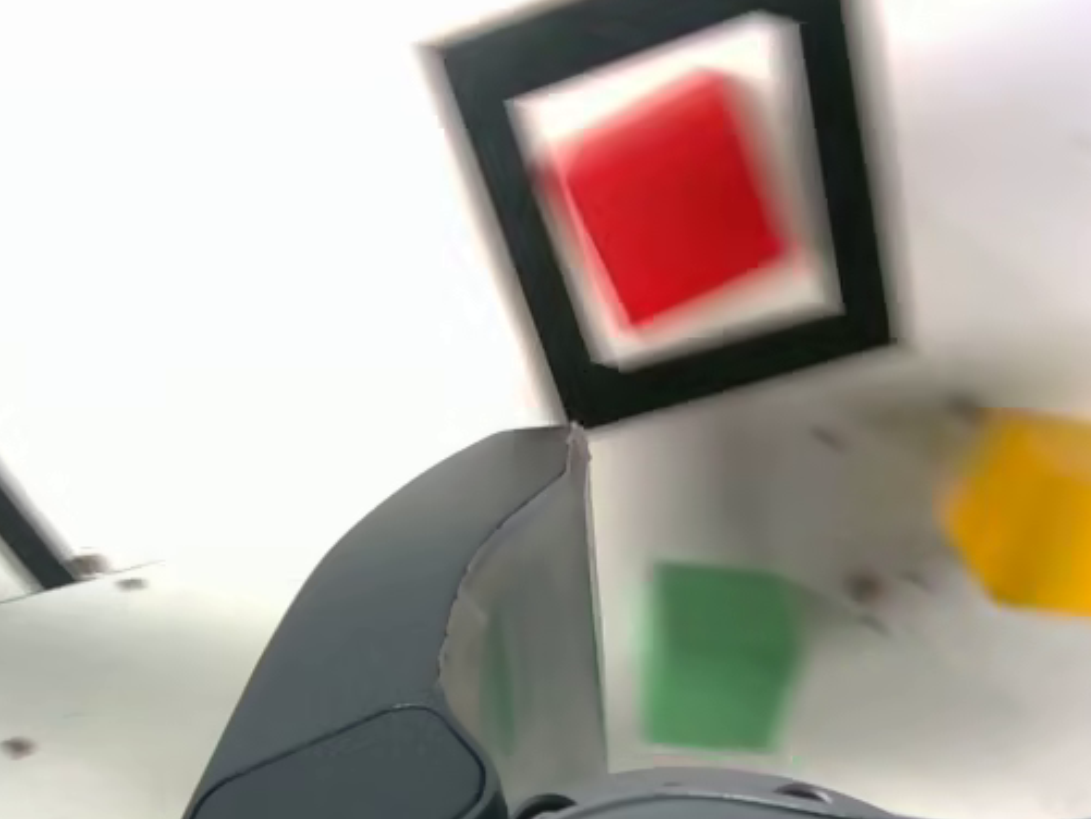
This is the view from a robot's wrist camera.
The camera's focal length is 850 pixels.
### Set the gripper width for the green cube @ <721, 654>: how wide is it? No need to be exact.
I'd estimate 4 cm.

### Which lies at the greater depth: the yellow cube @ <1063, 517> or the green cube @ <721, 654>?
The green cube.

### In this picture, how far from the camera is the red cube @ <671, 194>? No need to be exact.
Depth: 17 cm.

